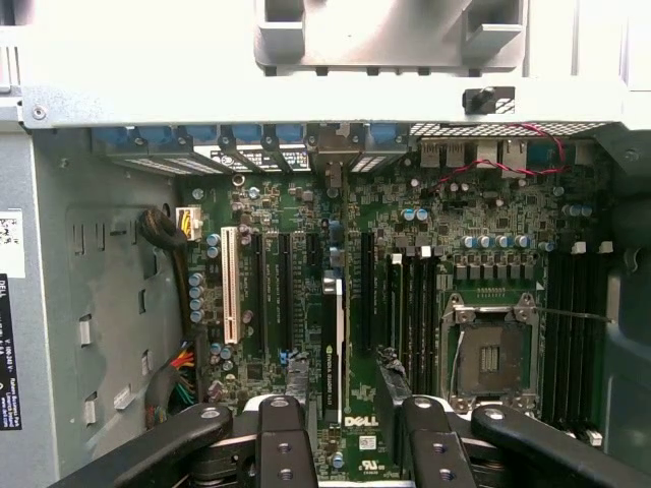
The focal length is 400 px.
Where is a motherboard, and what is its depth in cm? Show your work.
Pixel: (410, 264)
Edges: (207, 336), (551, 292)
Apparent size = √((551 − 207)² + (336 − 292)²) = 347 px
Real size ≈ 26.7 cm
Depth = focal length × real size / apparent size = 400 × 26.7 / 347 = 30.8 cm
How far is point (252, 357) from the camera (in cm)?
30.9
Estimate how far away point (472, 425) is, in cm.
9.7
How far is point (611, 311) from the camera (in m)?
0.306
